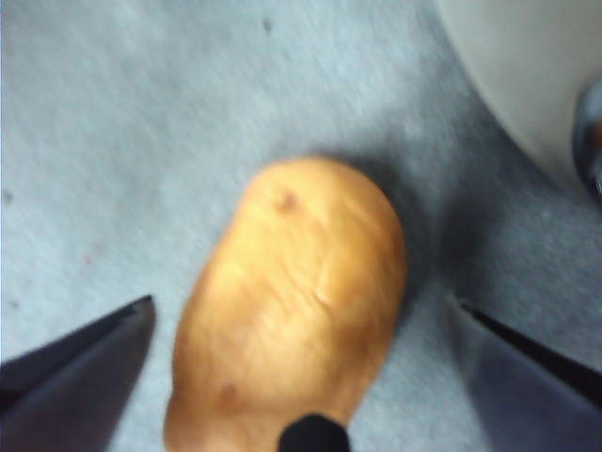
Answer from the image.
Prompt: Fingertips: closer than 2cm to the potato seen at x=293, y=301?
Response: no

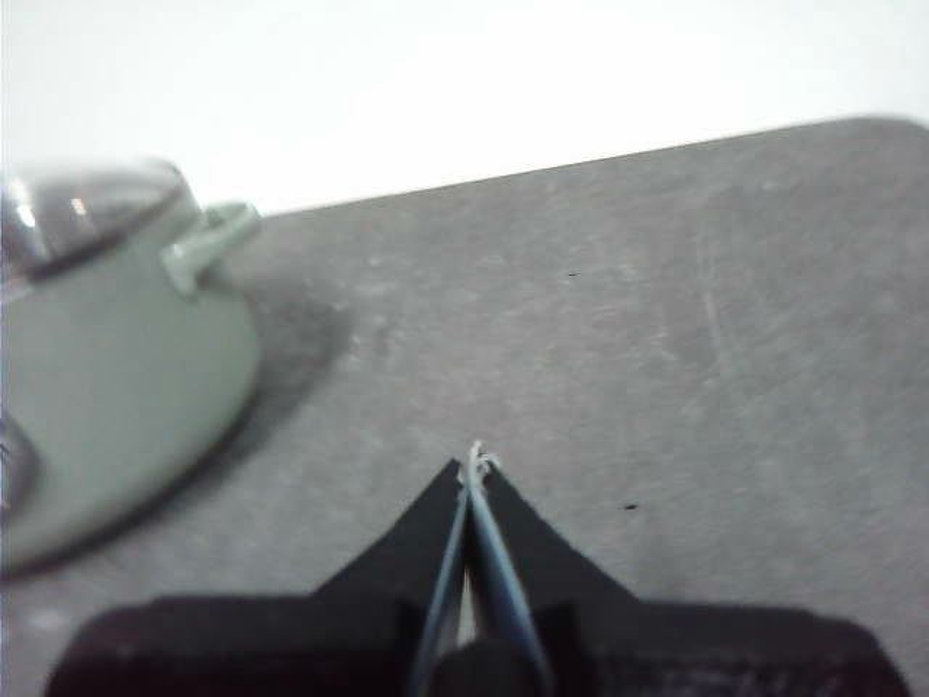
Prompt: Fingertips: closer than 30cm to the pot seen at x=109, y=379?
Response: yes

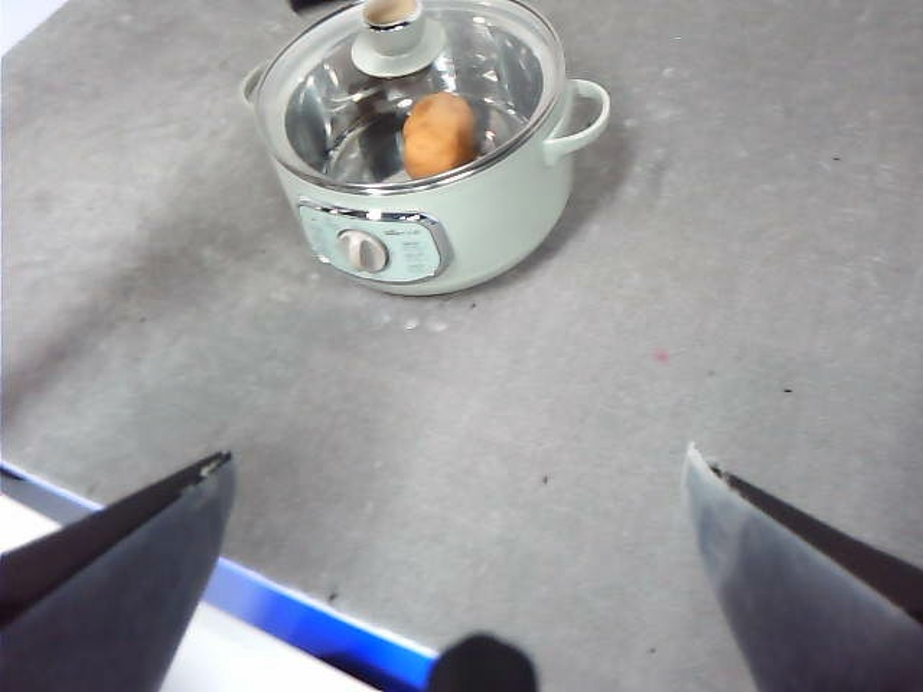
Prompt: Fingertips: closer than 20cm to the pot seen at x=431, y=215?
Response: no

